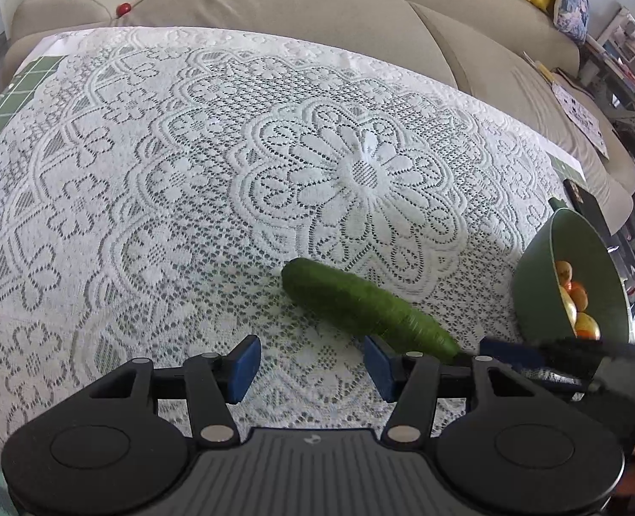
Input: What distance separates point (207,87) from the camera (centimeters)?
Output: 31.8 cm
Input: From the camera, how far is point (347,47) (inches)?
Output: 18.4 in
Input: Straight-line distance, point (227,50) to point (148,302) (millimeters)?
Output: 362 mm
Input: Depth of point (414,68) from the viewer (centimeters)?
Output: 50.8 cm
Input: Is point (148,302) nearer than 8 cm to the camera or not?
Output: No
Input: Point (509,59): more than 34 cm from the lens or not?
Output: Yes
